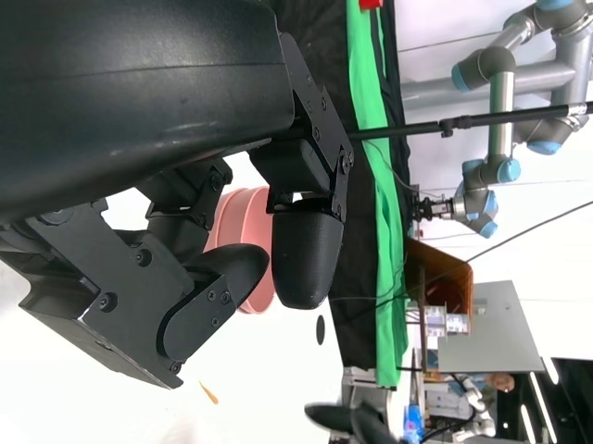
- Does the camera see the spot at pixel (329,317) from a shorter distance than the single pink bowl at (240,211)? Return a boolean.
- False
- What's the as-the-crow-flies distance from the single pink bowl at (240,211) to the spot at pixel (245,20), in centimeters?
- Roughly 22.9 centimeters.
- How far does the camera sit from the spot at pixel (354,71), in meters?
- The depth is 0.784 meters.
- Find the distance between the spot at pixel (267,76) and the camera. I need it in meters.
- Approximately 0.088 meters.
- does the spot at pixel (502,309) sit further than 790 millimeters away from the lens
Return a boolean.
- True
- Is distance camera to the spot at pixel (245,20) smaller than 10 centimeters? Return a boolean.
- True
